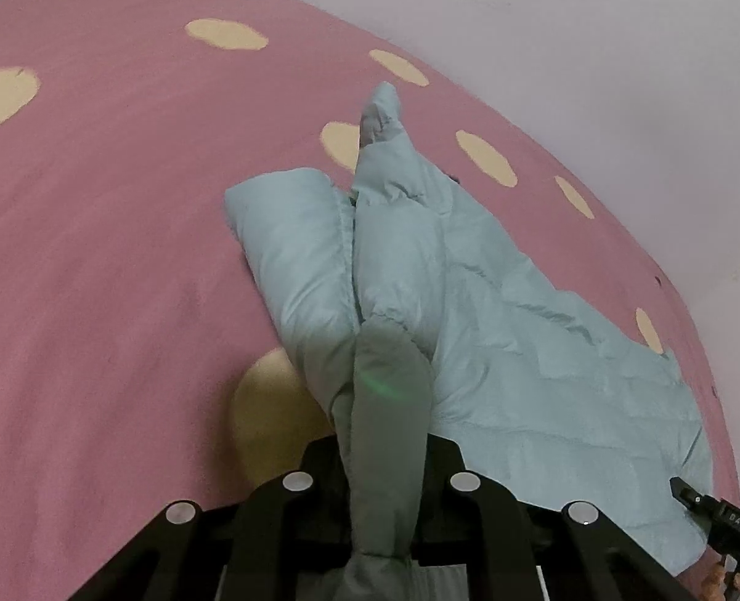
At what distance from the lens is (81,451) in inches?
4.15

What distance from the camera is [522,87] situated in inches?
24.50

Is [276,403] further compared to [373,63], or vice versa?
[373,63]

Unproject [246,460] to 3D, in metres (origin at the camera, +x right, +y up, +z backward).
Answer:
(-0.052, -0.066, -0.143)

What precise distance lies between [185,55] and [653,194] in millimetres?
953

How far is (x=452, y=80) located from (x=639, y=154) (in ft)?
1.471

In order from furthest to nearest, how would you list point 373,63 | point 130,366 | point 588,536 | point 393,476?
1. point 373,63
2. point 130,366
3. point 393,476
4. point 588,536

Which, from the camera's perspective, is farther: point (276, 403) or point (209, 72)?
point (209, 72)

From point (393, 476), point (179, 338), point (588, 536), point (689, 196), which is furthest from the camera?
point (689, 196)

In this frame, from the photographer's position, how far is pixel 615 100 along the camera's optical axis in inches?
22.85

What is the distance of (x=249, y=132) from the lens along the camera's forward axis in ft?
0.862

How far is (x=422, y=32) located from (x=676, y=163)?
0.637 meters

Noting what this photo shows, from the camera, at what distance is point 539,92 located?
620mm

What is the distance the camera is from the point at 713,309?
2.821 feet

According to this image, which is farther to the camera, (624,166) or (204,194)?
(624,166)

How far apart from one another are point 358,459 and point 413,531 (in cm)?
2.1

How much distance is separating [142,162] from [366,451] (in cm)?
22.1

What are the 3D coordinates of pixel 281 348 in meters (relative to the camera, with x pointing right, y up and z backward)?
(-0.044, -0.023, -0.183)

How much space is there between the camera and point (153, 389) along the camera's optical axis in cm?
13.8

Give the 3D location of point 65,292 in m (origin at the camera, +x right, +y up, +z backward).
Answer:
(-0.142, 0.006, -0.135)

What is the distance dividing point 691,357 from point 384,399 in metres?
0.941

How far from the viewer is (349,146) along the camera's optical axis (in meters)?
0.319

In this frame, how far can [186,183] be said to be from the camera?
0.681ft
